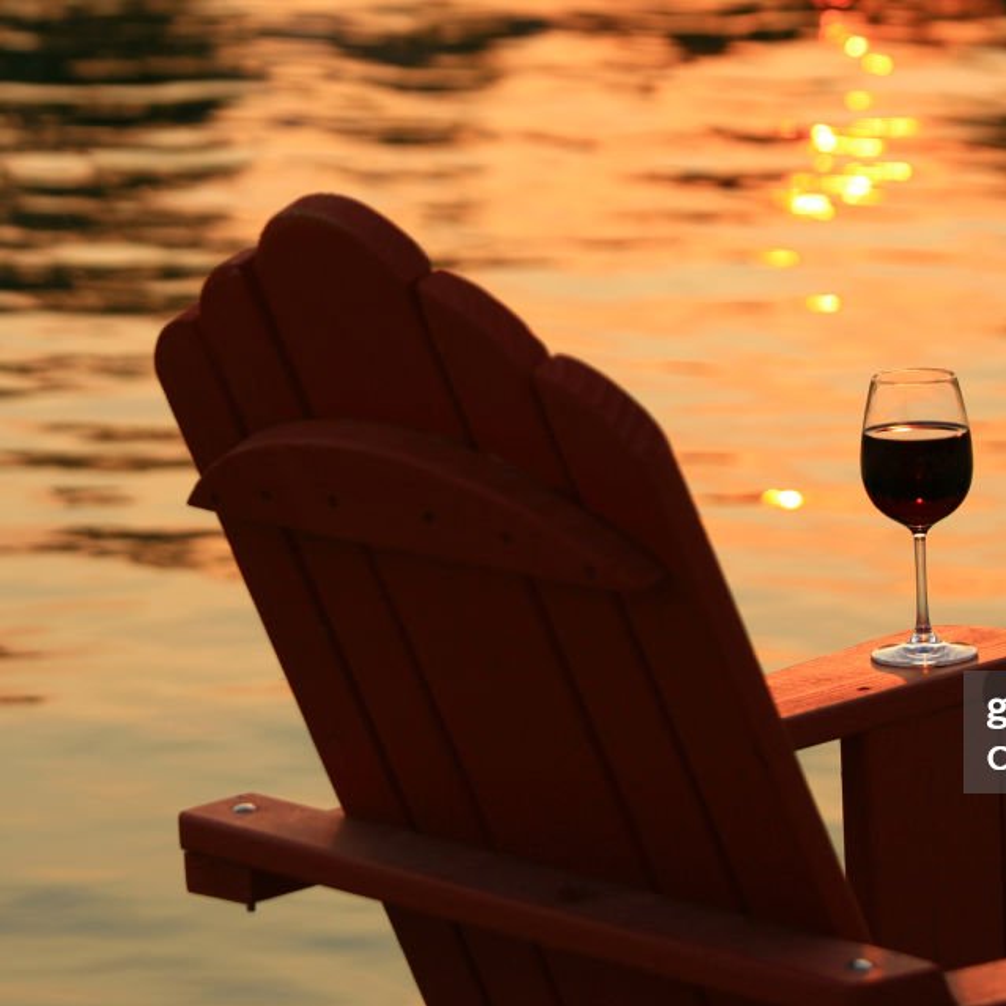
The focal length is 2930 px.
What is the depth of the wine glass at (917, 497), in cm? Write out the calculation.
Edge pixels: (915, 368), (921, 668)
True size ≈ 32.3 cm
Apparent size = sqrt((921 - 915)^2 + (668 - 368)^2) = 300 px
Distance from the camera = focal length * true size / apparent size = 2930 * 32.3 / 300 = 315.5 cm
